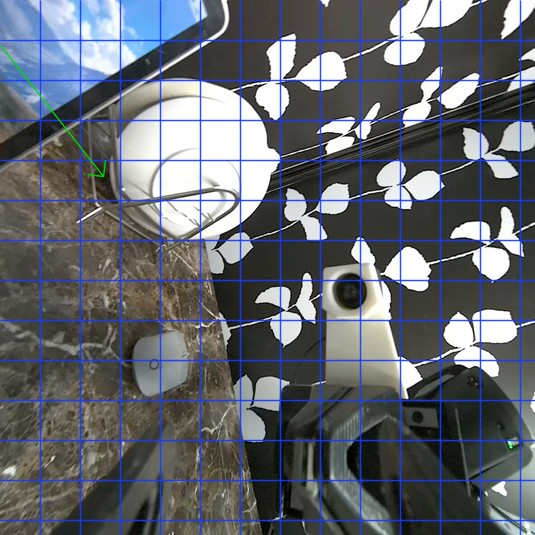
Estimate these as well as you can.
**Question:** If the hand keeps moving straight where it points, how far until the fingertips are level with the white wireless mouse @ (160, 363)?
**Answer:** 194 mm

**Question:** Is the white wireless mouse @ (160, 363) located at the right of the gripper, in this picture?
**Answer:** no

